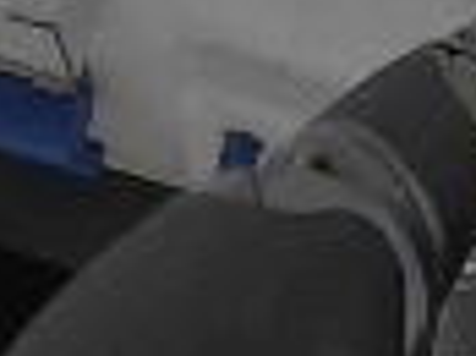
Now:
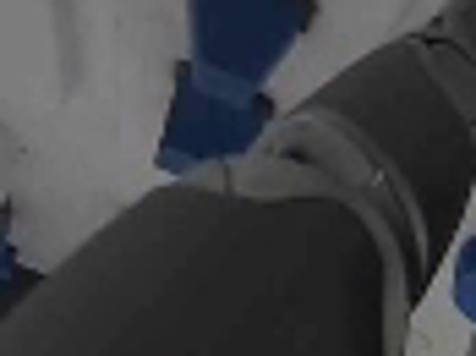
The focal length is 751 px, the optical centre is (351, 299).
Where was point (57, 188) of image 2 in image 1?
[137, 37]
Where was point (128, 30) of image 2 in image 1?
out of view
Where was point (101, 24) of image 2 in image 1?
out of view
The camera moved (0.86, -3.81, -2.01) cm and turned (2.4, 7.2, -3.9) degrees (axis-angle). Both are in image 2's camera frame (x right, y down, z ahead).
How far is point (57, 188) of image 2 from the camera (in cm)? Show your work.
In image 1: (137, 37)
Lens distortion: too large to triangulate
Depth by eye ~ 27.7 cm
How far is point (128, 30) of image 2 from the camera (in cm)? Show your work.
In image 1: out of view, so can't triangulate
Depth by eye ~ 15.3 cm
